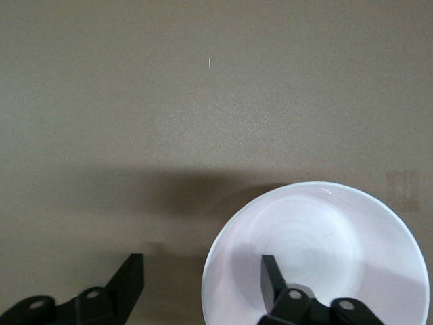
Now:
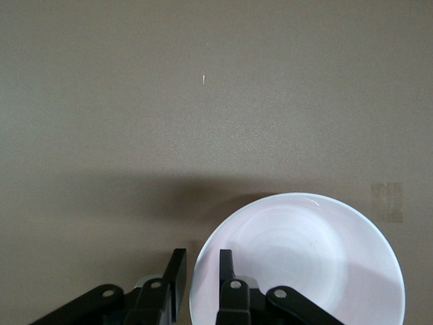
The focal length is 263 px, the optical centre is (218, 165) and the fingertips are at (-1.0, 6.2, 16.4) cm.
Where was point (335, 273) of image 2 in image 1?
[350, 267]
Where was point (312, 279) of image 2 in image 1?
[326, 273]
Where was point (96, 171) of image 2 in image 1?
[98, 160]
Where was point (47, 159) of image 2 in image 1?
[46, 148]
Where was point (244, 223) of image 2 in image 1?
[256, 215]
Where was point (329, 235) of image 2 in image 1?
[344, 227]
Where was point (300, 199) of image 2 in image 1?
[315, 189]
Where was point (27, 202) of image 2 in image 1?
[27, 193]
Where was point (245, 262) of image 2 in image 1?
[256, 256]
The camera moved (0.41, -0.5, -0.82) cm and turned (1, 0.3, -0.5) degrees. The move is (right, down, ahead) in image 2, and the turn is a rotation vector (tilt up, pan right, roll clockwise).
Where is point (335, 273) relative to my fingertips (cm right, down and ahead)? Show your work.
In image 1: (350, 267)
Lens distortion: small, but the parallax is too slight for a reliable depth
Depth ~ 17.6 cm
Right of the camera = (x - centre x) * depth / focal length = (335 - 218) * 17.6 / 263 = 7.8 cm
Down from the camera = (y - centre y) * depth / focal length = (273 - 165) * 17.6 / 263 = 7.2 cm
From the fingertips = (right, down, depth) - fingertips = (7.8, 7.2, 17.6) - (-1.0, 6.2, 16.4) = (8.8, 1.0, 1.2) cm
If I closed now, would that point be between the fingertips? no
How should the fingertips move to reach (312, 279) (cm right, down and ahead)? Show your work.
In image 1: (326, 273)
Lens distortion: small, but the parallax is too slight for a reliable depth
Depth ~ 17.8 cm
Right of the camera = (x - centre x) * depth / focal length = (312 - 218) * 17.8 / 263 = 6.4 cm
Down from the camera = (y - centre y) * depth / focal length = (279 - 165) * 17.8 / 263 = 7.7 cm
From the fingertips = (right, down, depth) - fingertips = (6.4, 7.7, 17.8) - (-1.0, 6.2, 16.4) = (7.4, 1.5, 1.4) cm
If I closed now, would that point be between the fingertips? no
